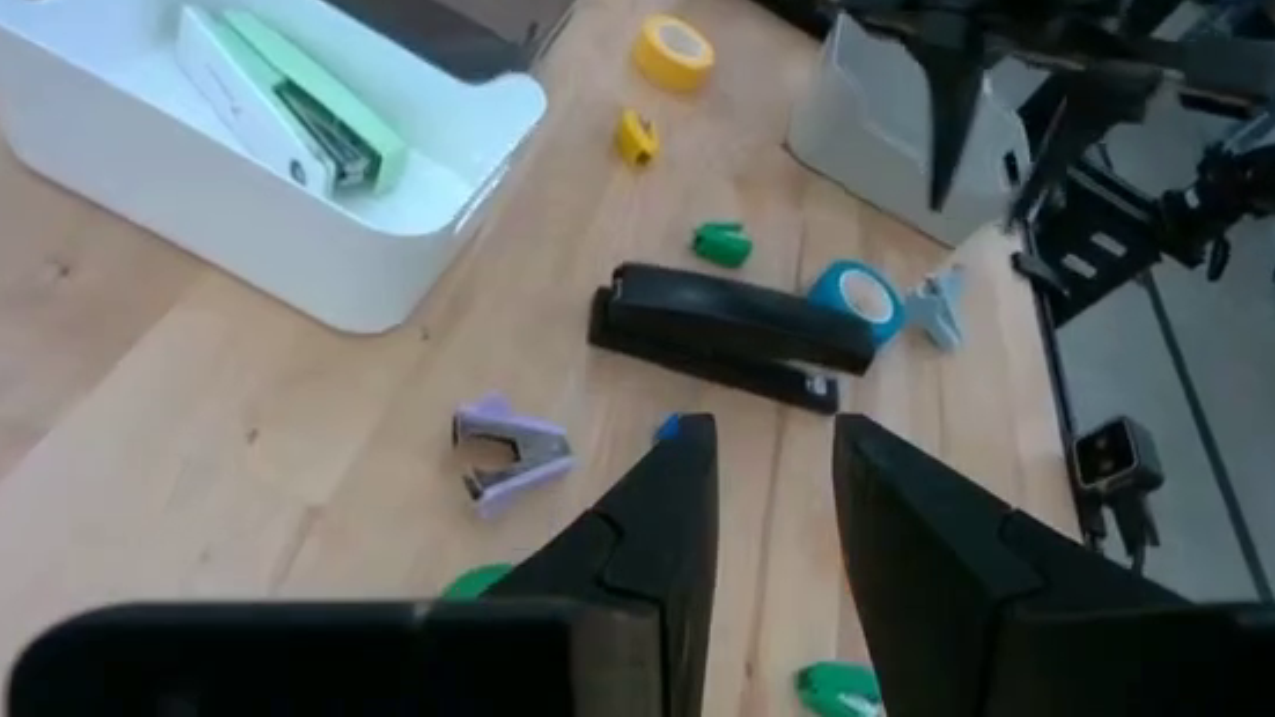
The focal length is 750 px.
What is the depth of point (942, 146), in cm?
34.5
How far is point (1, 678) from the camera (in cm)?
21.7
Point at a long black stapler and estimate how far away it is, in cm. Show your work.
Pixel: (720, 327)
Edges: (717, 382), (746, 283)
Apparent span = √((746 - 717)² + (382 - 283)²) = 103 px
True span ≈ 5.7 cm
Distance = focal length · true span / apparent span = 750 · 5.7 / 103 = 41.5 cm
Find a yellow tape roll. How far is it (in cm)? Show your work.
Pixel: (674, 49)
Edges: (639, 37), (709, 72)
Apparent span = √((709 - 639)² + (72 - 37)²) = 78 px
True span ≈ 5.9 cm
Distance = focal length · true span / apparent span = 750 · 5.9 / 78 = 56.7 cm
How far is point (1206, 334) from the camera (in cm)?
296.8
